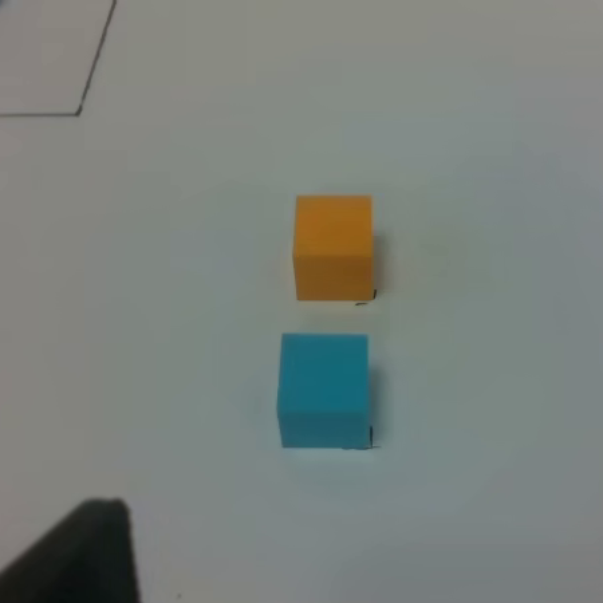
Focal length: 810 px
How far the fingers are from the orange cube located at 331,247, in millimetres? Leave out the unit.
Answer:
301
